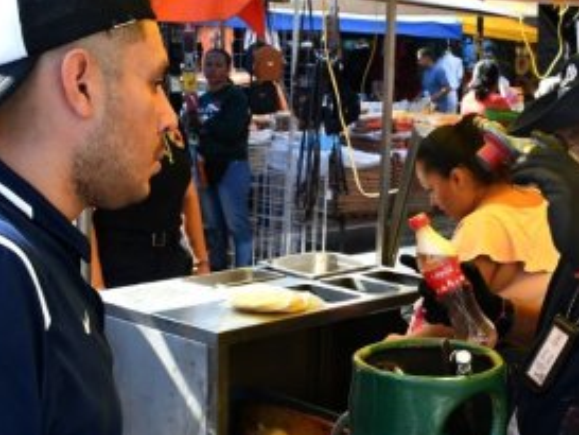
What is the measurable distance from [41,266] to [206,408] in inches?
92.9

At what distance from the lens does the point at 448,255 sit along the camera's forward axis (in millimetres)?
3153

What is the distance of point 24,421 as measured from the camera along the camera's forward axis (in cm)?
136

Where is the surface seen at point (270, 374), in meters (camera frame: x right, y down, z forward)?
(-0.08, 0.66, 4.57)

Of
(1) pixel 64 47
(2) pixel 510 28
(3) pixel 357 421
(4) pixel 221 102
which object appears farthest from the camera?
(2) pixel 510 28

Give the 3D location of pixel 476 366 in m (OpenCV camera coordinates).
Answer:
(0.42, 0.33, 2.38)

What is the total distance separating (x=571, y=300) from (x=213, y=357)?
1.63m

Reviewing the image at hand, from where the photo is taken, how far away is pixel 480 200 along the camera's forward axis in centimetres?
381

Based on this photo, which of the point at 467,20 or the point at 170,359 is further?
the point at 467,20

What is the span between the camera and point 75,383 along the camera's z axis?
148cm

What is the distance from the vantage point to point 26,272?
1422 mm

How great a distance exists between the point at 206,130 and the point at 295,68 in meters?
0.95

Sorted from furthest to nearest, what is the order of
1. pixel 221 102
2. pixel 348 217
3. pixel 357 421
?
1. pixel 348 217
2. pixel 221 102
3. pixel 357 421

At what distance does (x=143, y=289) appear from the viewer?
4351mm

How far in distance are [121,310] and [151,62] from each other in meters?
2.47

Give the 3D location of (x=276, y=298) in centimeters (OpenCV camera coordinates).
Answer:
(-4, 29, 390)

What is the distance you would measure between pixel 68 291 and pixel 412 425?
915mm

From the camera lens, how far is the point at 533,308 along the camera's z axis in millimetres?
3579

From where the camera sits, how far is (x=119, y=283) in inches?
223

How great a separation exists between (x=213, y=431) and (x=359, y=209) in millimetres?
7037

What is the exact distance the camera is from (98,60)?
1581 millimetres

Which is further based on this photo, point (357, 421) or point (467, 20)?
point (467, 20)

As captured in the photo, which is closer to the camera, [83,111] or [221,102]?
[83,111]
